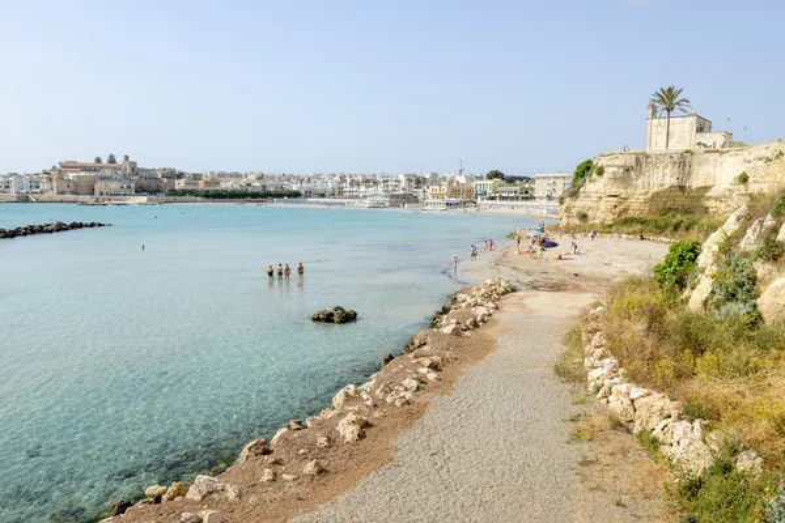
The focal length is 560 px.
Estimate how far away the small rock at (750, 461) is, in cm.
707.4
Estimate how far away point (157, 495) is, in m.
8.805
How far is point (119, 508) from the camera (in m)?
8.805
